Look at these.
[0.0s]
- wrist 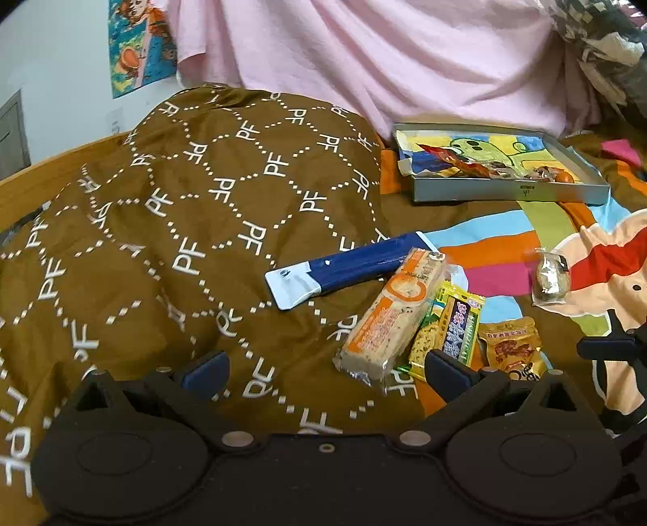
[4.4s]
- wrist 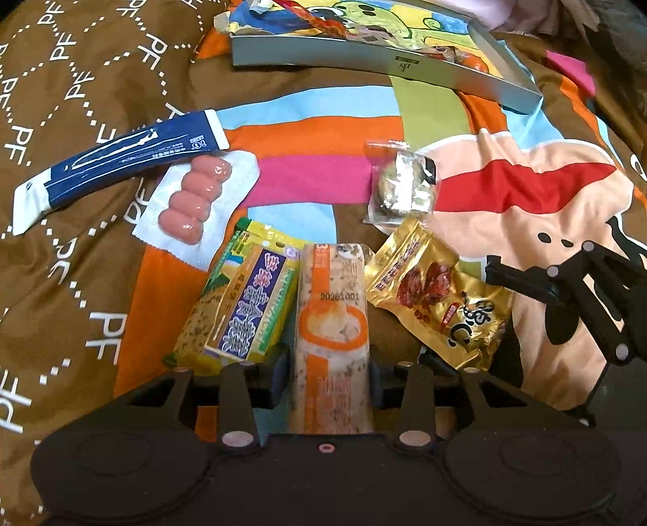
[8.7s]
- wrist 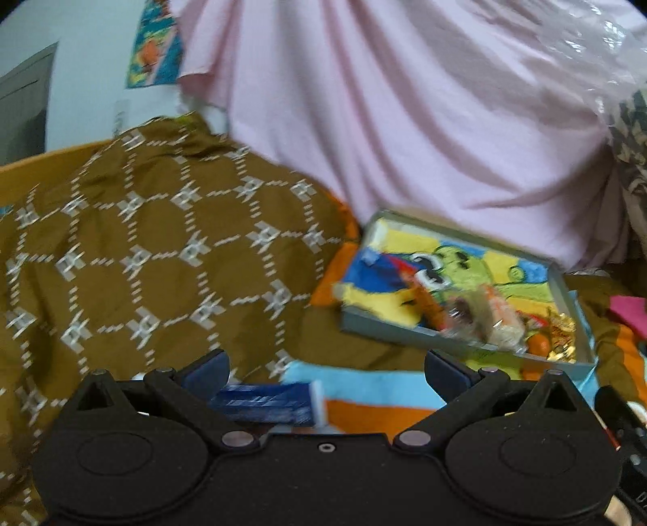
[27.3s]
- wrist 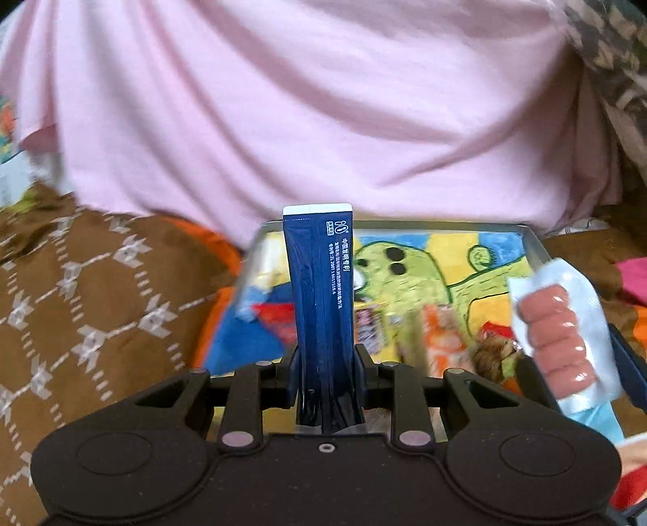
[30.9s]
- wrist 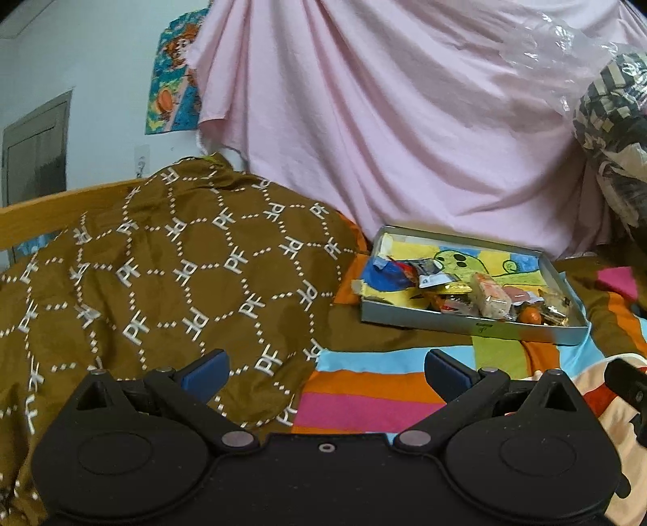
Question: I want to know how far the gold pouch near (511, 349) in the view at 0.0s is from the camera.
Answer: 22.6cm

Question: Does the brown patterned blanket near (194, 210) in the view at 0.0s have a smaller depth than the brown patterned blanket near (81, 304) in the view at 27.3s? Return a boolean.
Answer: false

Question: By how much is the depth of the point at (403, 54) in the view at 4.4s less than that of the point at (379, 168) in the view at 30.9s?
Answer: 32.3cm

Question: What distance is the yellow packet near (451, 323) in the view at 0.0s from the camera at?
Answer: 23.9cm

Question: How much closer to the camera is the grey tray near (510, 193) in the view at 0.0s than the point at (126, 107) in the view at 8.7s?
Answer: 19.9cm

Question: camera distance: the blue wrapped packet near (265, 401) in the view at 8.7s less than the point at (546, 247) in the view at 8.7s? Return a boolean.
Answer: true

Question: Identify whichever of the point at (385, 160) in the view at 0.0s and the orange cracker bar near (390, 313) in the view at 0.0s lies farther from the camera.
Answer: the point at (385, 160) in the view at 0.0s

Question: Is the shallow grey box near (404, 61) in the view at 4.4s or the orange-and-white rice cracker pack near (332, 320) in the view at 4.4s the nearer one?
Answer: the orange-and-white rice cracker pack

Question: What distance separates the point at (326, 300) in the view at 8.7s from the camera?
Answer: 37.8cm

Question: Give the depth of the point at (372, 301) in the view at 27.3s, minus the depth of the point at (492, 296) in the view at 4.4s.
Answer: 15.0cm

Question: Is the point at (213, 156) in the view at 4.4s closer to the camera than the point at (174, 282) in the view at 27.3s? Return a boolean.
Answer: true

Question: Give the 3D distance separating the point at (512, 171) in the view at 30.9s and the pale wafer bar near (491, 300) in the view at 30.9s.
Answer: 34.4cm

